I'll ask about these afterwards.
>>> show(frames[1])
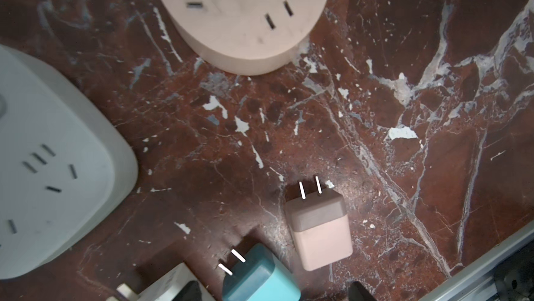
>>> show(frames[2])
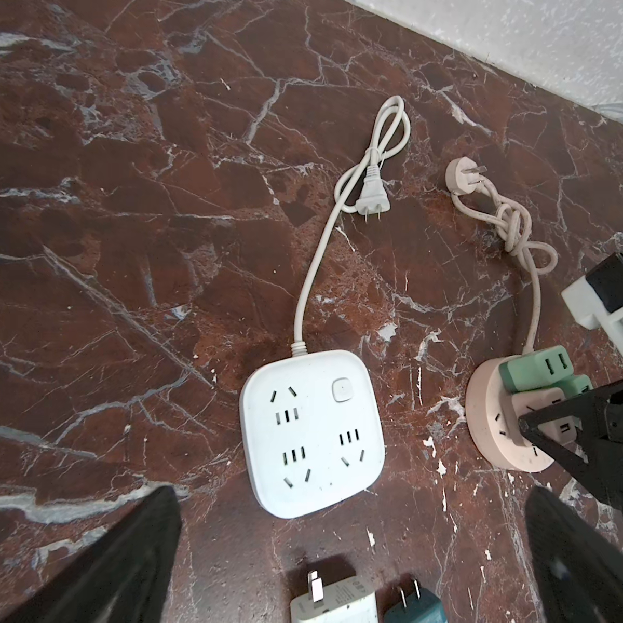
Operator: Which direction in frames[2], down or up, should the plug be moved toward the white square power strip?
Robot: Down.
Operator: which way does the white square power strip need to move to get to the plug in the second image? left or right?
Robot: Right.
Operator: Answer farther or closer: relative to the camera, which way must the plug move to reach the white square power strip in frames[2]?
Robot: Closer.
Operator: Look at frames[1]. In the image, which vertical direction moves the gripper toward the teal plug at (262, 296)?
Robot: Down.
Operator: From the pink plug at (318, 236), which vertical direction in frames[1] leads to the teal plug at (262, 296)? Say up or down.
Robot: Down.
